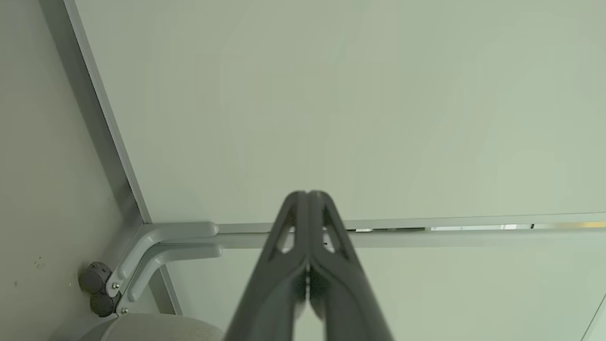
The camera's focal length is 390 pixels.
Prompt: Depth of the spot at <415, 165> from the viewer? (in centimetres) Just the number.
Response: 81.1

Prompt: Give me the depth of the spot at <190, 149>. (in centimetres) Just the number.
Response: 81.2

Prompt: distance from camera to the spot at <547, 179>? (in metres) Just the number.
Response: 0.816

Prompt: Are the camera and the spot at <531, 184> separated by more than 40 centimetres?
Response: Yes

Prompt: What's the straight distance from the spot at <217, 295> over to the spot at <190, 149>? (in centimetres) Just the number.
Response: 45.1

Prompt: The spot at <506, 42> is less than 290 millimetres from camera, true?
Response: No

